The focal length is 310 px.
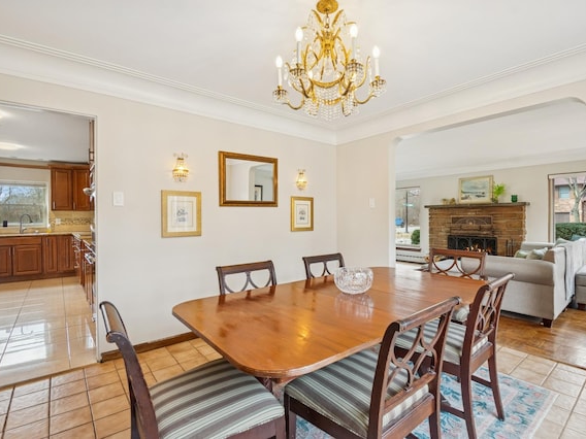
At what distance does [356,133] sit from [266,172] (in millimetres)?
1300

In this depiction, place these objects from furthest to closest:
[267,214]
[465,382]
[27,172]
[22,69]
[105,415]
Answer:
1. [27,172]
2. [267,214]
3. [22,69]
4. [105,415]
5. [465,382]

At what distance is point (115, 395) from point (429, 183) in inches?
306

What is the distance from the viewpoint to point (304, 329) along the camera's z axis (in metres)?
1.36

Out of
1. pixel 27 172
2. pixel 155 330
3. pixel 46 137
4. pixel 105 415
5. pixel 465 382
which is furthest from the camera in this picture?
pixel 27 172

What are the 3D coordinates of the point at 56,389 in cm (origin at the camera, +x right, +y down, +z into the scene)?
(-170, 123, 233)

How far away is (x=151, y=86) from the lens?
9.29ft

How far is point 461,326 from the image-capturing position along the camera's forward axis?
6.46ft

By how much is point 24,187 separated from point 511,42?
8.03m

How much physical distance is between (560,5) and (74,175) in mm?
7530

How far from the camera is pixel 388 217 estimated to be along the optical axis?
12.1 feet

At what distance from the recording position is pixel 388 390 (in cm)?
126

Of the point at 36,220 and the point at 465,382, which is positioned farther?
the point at 36,220

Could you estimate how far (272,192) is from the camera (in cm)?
374

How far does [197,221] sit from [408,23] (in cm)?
242

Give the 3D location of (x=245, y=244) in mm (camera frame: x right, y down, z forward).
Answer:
(-529, 283, 3519)

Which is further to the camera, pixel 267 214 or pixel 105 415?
pixel 267 214

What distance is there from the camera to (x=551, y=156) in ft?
19.0

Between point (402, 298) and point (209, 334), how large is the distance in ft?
3.61

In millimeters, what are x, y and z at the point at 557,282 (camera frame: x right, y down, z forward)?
(2893, 693, 3312)

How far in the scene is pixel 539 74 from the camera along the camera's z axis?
8.06ft

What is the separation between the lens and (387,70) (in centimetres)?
256

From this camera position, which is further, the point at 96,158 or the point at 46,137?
the point at 46,137
